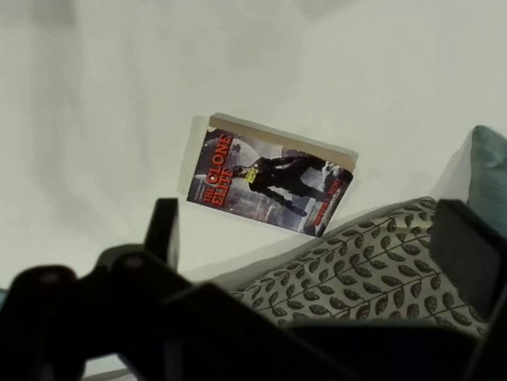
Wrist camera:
Does the book near <271, 176> stretch wider than 200 millimetres?
a. No
b. Yes
a.

What's the biggest dimension of the book near <271, 176>?
a. 314 millimetres
b. 165 millimetres
c. 87 millimetres
b.

What is the depth value of the book near <271, 176>?
a. 1021 millimetres
b. 522 millimetres
c. 136 millimetres
d. 267 millimetres
b.

